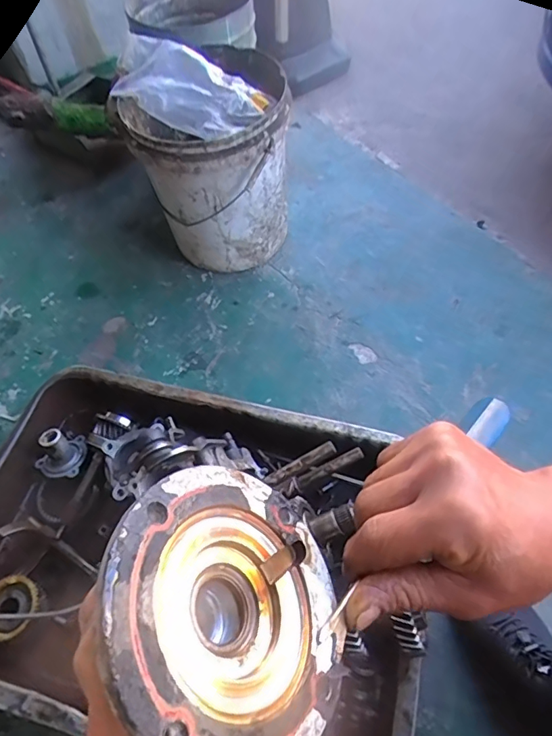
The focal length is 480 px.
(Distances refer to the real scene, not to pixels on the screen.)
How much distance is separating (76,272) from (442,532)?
1001 millimetres

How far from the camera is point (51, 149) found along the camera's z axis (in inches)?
47.41

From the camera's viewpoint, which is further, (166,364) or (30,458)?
(166,364)

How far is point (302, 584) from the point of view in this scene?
0.724 feet

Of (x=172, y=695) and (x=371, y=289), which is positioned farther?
(x=371, y=289)

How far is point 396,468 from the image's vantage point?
25.3 cm

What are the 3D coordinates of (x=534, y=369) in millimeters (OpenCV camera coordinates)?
(457, 2, 851)

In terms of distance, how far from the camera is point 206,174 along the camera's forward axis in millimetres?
774

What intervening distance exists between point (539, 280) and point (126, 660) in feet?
3.368

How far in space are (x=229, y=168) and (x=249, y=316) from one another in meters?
0.278

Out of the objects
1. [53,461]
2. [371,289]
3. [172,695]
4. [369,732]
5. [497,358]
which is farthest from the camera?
[371,289]

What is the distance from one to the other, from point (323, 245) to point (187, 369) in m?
0.398

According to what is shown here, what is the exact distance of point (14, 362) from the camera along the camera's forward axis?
919 millimetres

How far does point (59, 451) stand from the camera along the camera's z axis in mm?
748

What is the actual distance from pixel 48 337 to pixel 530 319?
3.033ft

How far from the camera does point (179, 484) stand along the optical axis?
0.658ft

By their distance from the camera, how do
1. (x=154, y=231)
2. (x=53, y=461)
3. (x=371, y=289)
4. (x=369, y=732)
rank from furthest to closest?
(x=154, y=231) > (x=371, y=289) > (x=53, y=461) > (x=369, y=732)

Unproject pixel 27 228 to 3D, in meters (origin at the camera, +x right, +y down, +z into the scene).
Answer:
(-0.592, -0.333, 1.148)

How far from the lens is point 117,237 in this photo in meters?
1.077

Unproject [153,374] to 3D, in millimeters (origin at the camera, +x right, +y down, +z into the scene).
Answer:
(-229, 12, 902)

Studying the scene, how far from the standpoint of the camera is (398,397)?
838mm

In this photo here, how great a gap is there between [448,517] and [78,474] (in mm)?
677

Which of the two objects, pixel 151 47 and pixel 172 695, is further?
pixel 151 47
